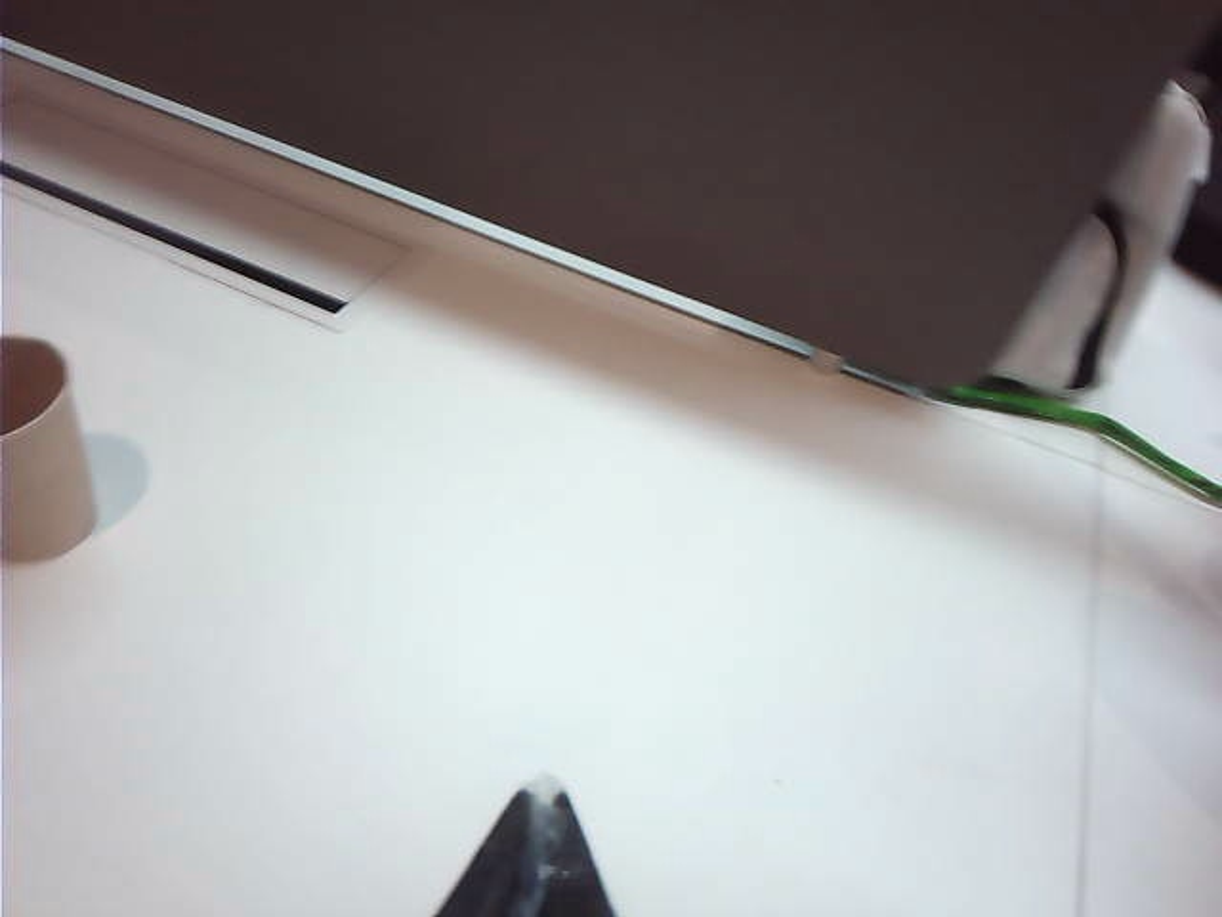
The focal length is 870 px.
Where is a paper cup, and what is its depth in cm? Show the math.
Pixel: (48, 514)
Edges: (47, 344), (47, 556)
Size in the image = 556 - 344 = 212 px
Actual size ≈ 10.5 cm
Distance from the camera = focal length × actual size / size in the image = 870 × 10.5 / 212 = 43.1 cm
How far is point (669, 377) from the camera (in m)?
0.608
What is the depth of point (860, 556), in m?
0.520
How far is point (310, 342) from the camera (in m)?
0.577
